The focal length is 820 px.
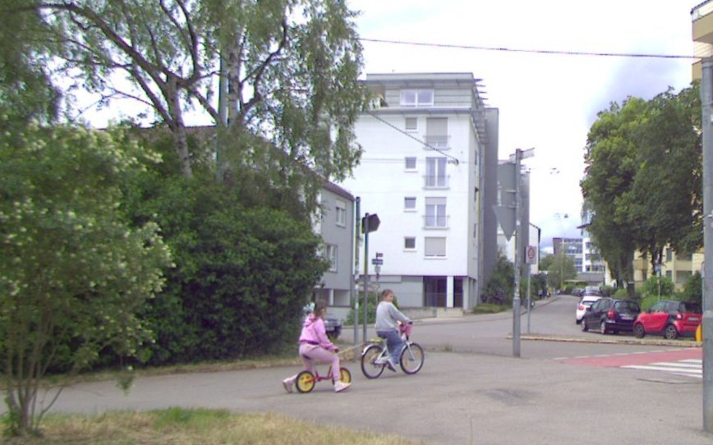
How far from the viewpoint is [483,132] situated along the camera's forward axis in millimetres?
75369

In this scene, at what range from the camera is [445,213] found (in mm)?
59513

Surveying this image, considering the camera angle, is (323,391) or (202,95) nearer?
(323,391)

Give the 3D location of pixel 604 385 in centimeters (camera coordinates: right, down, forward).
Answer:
(342, 216, 1086)

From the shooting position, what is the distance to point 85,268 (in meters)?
7.21

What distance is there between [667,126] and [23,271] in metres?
36.5

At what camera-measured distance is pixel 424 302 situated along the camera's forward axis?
5974cm

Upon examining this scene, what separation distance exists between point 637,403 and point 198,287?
869cm

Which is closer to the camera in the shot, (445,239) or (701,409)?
(701,409)

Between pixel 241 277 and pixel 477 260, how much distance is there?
54.5m

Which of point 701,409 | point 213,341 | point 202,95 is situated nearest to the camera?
point 701,409

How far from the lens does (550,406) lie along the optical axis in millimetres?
8935

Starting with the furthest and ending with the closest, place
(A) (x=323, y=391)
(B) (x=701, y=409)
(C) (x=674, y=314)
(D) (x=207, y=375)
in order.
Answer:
(C) (x=674, y=314) > (D) (x=207, y=375) > (A) (x=323, y=391) > (B) (x=701, y=409)

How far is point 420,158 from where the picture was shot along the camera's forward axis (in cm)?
6013

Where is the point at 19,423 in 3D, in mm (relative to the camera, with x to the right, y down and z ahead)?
(-3337, 1946, 8541)

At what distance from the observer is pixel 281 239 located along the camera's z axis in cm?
1575

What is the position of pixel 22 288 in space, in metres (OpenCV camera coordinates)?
(-2.71, 0.53, 7.06)

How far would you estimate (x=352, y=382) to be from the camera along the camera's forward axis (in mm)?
11714

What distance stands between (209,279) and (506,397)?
693cm

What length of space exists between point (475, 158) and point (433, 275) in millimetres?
9531

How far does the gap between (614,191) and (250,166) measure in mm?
49035

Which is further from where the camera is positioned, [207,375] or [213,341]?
[213,341]

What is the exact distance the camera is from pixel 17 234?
675 centimetres
